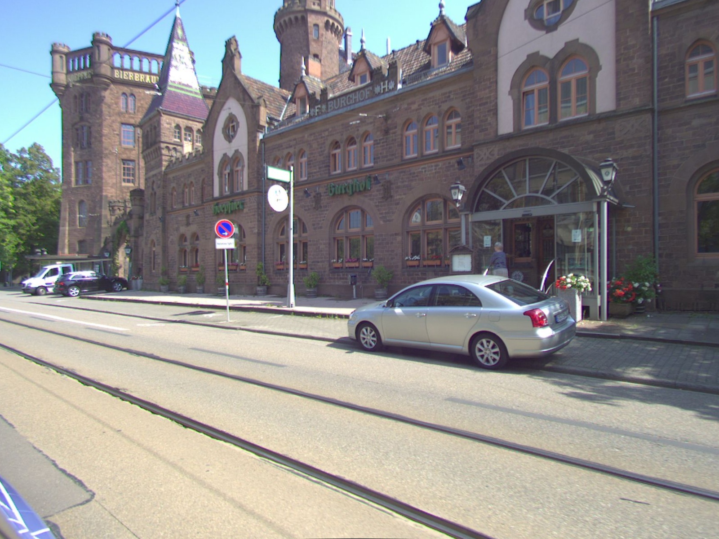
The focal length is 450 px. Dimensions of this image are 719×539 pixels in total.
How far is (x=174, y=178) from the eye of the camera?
2929cm

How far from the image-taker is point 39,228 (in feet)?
216

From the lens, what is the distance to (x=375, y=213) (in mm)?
18308

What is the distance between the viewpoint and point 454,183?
15.9 m

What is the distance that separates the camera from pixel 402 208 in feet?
56.8

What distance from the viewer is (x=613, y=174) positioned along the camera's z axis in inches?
406

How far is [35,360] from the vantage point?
8.22 metres

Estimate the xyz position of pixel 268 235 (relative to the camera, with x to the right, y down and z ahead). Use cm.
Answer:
(-463, -167, 2277)

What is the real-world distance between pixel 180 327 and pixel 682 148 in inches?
603

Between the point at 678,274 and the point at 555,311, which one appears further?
the point at 678,274

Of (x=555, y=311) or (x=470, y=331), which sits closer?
(x=555, y=311)

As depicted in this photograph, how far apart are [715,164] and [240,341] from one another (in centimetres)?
1261

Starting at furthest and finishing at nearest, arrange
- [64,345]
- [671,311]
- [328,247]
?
[328,247] > [671,311] > [64,345]

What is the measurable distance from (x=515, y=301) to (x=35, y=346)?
405 inches

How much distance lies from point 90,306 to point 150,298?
9.88ft

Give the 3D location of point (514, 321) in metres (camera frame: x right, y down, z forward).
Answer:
(2.46, 0.79, 7.09)

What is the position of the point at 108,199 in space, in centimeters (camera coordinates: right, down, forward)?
(-2368, -648, 4242)

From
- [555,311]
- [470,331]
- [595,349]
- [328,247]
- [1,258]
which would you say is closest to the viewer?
[555,311]

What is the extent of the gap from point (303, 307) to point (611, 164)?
35.5ft

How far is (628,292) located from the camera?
35.3 feet

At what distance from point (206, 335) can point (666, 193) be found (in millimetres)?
12829

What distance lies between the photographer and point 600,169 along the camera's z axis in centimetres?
1245

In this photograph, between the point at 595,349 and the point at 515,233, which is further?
the point at 515,233
